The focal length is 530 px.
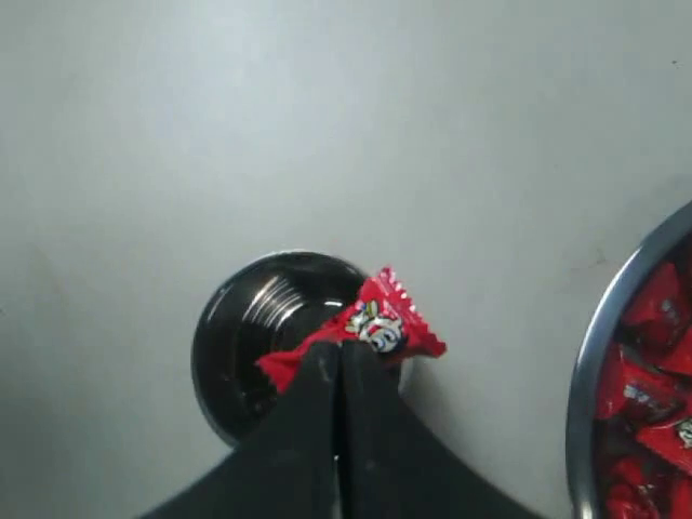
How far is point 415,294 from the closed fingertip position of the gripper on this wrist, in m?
0.13

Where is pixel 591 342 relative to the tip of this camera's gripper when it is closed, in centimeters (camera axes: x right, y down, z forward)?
(9.0, 0.6, 7.3)

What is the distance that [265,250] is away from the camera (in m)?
0.25

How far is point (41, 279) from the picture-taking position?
0.26 m

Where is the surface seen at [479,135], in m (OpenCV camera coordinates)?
(0.065, -0.049, 0.256)

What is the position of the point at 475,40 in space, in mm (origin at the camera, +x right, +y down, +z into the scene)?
(65, -98, 267)

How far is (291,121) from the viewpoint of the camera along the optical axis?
0.876ft

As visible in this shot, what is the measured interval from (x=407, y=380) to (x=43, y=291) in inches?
7.01

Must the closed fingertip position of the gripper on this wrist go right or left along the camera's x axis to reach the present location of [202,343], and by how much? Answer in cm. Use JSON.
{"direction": "left", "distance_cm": 4.4}

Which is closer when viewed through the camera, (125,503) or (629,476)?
(629,476)

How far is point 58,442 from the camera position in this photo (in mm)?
244

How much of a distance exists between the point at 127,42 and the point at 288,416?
0.864ft

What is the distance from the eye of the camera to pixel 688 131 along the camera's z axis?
247mm

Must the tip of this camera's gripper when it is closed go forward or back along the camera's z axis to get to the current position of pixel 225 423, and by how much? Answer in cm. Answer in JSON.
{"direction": "forward", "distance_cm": 4.2}

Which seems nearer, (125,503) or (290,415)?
(290,415)

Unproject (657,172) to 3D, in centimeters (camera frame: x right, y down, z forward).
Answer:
(14.2, -3.0, 24.4)

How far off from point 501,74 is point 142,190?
0.610 ft

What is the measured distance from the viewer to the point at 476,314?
239 mm

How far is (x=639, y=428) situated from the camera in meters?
0.20

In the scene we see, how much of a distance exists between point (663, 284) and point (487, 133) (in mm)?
100

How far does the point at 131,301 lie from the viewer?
0.25m

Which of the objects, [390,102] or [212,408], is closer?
[212,408]

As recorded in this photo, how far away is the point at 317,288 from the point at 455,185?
9.8 cm

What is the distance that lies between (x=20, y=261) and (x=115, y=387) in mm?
81

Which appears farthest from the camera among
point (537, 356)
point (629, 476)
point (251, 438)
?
point (537, 356)

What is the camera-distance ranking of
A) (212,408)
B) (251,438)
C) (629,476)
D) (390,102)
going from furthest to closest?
(390,102)
(629,476)
(212,408)
(251,438)

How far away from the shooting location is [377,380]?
97 millimetres
